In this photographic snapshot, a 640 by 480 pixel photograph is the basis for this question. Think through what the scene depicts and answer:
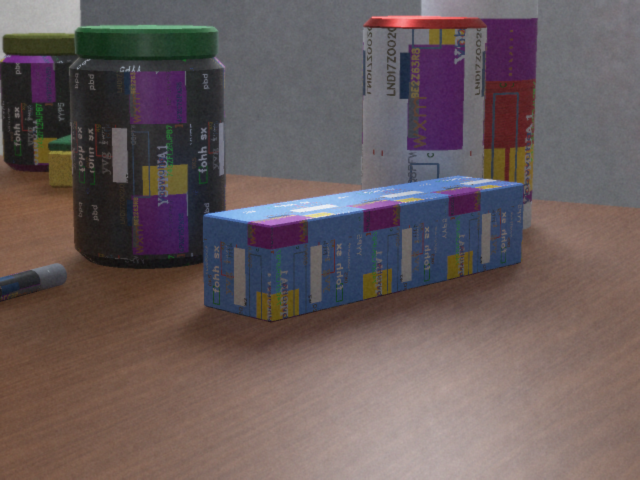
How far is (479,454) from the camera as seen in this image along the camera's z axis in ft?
1.347

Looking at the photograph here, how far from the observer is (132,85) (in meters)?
0.657

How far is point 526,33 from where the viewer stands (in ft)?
2.530

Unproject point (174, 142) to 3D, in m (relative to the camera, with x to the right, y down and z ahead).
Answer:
(-0.071, -0.047, 0.666)

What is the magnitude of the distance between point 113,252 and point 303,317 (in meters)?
0.136

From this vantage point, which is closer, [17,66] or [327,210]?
[327,210]

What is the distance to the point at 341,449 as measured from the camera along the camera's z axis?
1.360ft

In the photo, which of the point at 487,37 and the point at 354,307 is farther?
the point at 487,37

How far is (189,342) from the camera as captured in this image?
21.22 inches

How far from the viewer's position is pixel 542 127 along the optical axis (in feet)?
4.065

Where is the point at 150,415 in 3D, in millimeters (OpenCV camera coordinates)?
(-55, 57, 447)

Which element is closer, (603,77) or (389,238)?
(389,238)

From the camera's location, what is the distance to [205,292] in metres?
0.597

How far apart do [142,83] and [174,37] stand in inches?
1.08

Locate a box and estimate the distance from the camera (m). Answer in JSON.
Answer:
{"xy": [358, 245], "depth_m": 0.604}

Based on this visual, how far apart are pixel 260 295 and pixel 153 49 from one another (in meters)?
0.153

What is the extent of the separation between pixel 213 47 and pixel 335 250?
0.147 metres

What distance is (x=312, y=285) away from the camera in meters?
0.586
